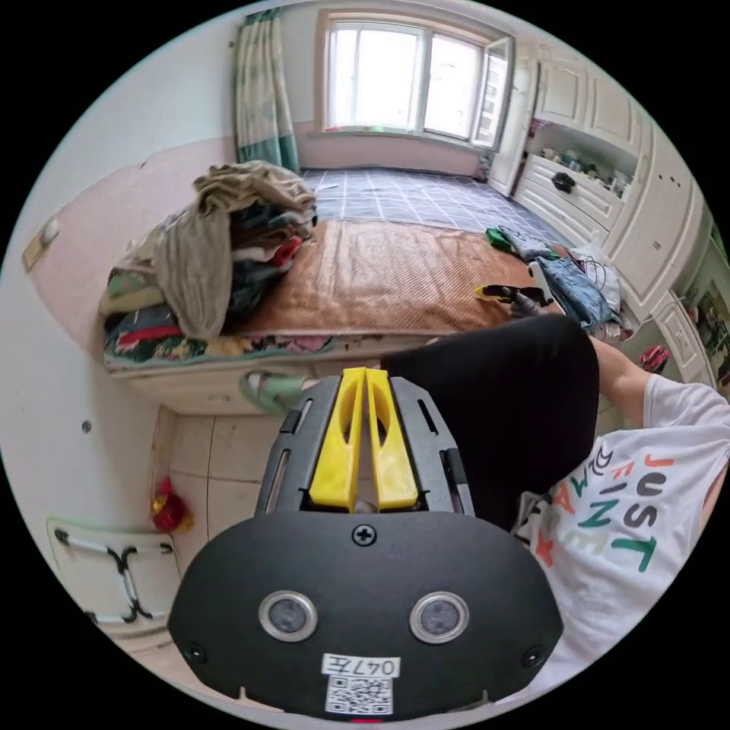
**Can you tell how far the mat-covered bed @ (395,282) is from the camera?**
Its depth is about 1.13 m.

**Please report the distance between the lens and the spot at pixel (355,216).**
Around 1.62 m.

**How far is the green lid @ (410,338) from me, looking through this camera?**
I can't spot any green lid.

